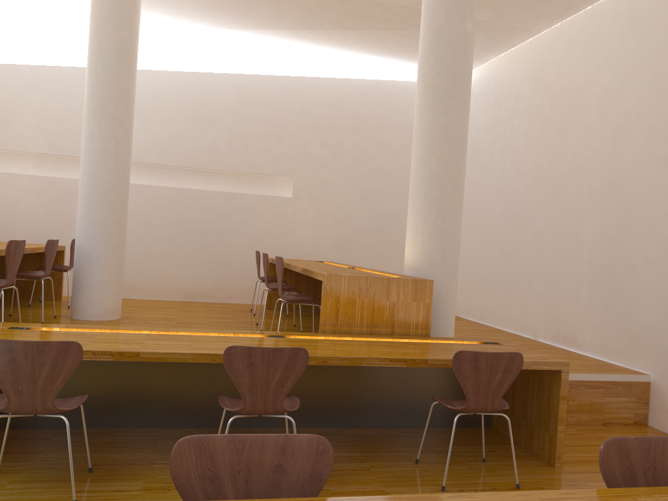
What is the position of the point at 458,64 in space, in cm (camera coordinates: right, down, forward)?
(94, -140, 438)

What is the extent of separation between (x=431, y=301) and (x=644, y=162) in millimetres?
2127

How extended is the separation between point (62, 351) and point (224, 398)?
0.78 m

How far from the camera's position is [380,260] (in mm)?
7646

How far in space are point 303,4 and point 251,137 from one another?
6.21 feet

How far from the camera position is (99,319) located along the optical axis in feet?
16.7

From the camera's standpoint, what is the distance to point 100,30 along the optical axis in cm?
506

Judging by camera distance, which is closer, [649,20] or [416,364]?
[416,364]

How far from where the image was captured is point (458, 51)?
4374mm

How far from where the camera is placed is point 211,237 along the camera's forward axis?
7152mm

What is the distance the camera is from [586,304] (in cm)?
507

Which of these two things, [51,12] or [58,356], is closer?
[58,356]

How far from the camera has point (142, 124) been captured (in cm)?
694

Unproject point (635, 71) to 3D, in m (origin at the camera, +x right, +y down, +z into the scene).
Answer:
(2.43, -1.45, 4.67)

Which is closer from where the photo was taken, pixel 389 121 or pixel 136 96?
pixel 136 96

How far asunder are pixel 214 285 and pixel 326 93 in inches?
111

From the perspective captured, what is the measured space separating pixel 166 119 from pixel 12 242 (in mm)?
3553

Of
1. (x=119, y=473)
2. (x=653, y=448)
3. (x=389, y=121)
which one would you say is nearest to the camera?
(x=653, y=448)

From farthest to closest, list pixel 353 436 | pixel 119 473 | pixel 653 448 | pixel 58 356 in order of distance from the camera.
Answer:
1. pixel 353 436
2. pixel 119 473
3. pixel 58 356
4. pixel 653 448

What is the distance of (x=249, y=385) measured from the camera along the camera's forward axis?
2604mm

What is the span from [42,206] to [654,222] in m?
6.27

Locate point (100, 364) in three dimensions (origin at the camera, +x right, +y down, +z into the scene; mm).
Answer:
(-1371, 669, 3401)

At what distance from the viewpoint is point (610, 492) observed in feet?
4.69
